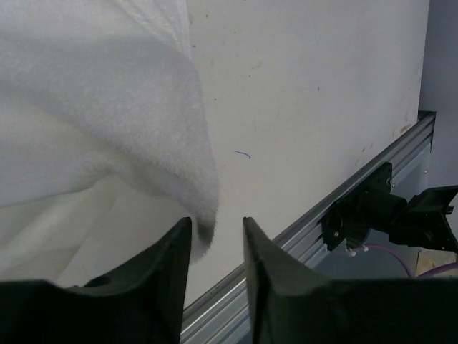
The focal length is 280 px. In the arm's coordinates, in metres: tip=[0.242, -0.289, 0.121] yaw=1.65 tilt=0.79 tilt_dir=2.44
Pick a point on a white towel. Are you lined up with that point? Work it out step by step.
White towel: at (93, 107)
Where the gripper would land if it went straight down: (151, 174)
Error right in the picture ≈ -0.036 m
Error up in the picture ≈ 0.053 m
Picture right, in the arm's axes = (cos(yaw), sin(yaw)) = (cos(1.65), sin(1.65)) = (-0.079, 0.997)
Picture up, in the arm's axes = (-sin(yaw), cos(yaw)) = (-0.997, -0.079)
Move = error right × picture right + error up × picture up = -0.036 × (-0.079, 0.997) + 0.053 × (-0.997, -0.079) = (-0.050, -0.040) m
Goal = tip + move = (0.242, -0.289) + (-0.050, -0.040) = (0.192, -0.329) m
Distance to move = √((-0.050)² + (-0.040)²) = 0.064 m
Lined up (within 0.02 m)? 0.064 ≥ 0.02, so no
